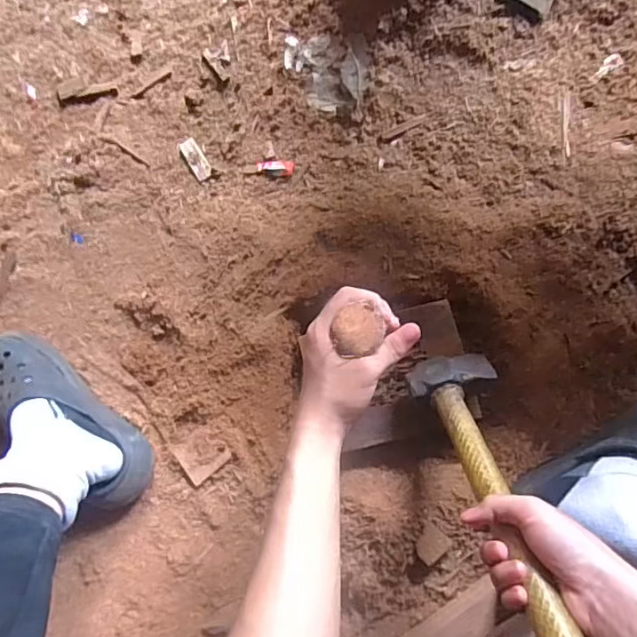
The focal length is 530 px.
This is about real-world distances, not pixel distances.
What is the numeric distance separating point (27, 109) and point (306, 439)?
67.0cm

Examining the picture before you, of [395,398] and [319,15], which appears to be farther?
[319,15]

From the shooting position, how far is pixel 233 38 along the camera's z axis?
72.2 cm

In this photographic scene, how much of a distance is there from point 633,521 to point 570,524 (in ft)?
0.47

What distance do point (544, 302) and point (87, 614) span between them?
63.9 centimetres

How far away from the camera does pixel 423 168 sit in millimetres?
662

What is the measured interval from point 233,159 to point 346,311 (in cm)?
37.8

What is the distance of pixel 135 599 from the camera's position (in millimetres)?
618

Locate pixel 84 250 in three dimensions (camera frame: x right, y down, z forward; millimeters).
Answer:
(-313, -91, 705)

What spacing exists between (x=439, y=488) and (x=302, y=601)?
0.29m

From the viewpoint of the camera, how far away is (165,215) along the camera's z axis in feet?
2.28

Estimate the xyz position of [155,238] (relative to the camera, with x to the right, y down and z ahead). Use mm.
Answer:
(-214, -105, 692)

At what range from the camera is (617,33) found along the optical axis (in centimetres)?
68.6

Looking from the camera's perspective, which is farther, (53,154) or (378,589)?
(53,154)

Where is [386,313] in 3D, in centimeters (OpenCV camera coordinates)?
(5.4, -0.4, 42.3)

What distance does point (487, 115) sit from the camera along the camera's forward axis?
66.7cm

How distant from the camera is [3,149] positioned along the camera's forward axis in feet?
2.44

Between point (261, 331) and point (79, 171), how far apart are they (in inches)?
13.86

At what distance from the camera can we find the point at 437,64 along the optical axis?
0.68 meters

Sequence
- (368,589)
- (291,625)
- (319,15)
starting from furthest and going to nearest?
(319,15) → (368,589) → (291,625)

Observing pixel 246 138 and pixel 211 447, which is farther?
pixel 246 138

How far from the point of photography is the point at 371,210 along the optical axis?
63.3 centimetres

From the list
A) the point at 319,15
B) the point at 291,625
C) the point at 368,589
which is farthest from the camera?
the point at 319,15
